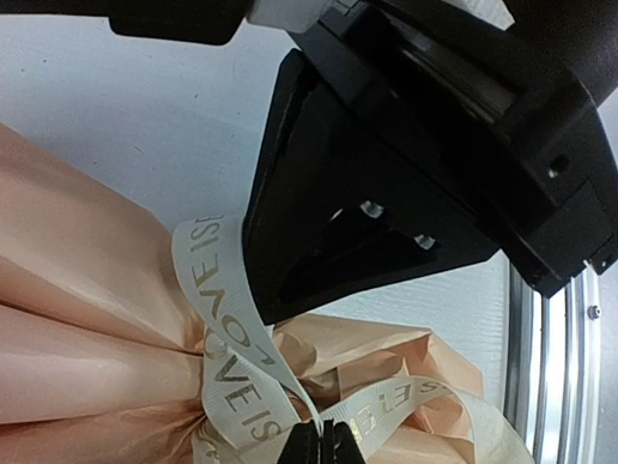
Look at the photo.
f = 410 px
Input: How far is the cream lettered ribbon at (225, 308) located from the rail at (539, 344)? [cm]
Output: About 21.8 cm.
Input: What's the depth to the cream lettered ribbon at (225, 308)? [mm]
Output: The camera is 113 mm from the cream lettered ribbon at (225, 308).
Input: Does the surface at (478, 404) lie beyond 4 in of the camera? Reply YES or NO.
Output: YES.
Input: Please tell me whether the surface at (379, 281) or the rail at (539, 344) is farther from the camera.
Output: The rail at (539, 344), by depth.
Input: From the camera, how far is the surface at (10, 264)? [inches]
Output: Around 3.5 in.
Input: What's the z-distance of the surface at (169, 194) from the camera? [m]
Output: Approximately 0.186 m.
